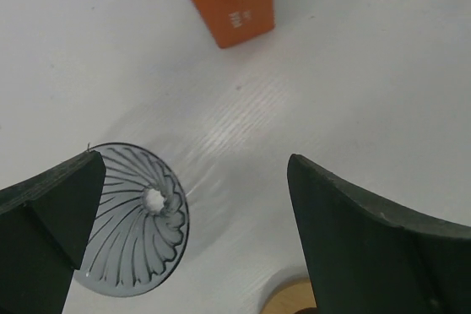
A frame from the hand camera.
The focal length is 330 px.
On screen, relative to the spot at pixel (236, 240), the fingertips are higher.
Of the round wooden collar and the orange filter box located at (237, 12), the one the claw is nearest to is the orange filter box.
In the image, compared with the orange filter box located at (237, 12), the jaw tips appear lower.
